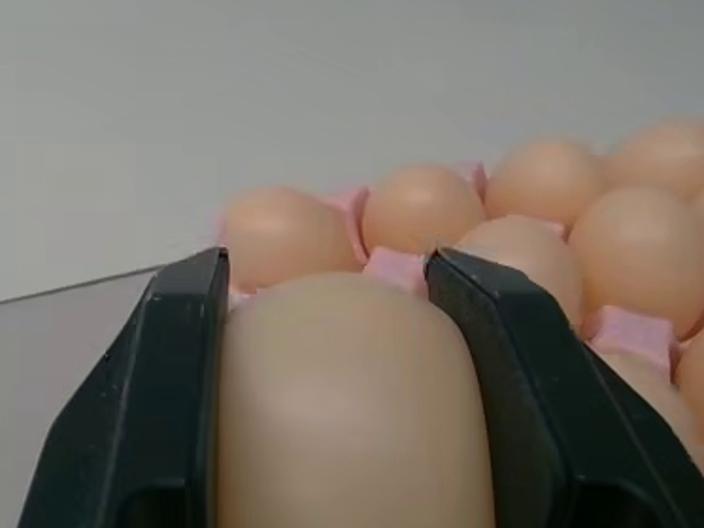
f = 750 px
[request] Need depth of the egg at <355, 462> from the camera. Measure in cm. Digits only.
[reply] 7.2
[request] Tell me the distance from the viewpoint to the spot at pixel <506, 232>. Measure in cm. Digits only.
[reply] 20.6
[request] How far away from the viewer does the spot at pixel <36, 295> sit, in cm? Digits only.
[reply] 24.3
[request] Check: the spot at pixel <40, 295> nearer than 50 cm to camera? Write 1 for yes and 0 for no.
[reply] 1
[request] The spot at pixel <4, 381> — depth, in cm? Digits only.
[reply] 21.0
